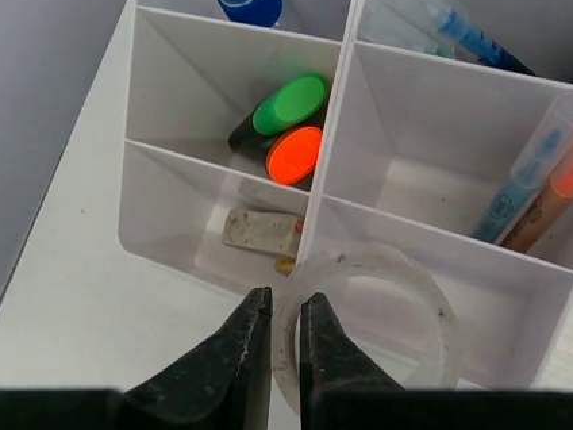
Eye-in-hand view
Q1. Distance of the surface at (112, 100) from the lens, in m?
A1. 0.364 m

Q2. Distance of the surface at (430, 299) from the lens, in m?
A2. 0.160 m

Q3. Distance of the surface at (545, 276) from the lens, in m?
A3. 0.184 m

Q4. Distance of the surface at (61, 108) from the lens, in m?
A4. 0.406 m

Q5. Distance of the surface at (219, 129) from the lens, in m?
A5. 0.299 m

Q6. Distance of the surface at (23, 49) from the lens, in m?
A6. 0.366 m

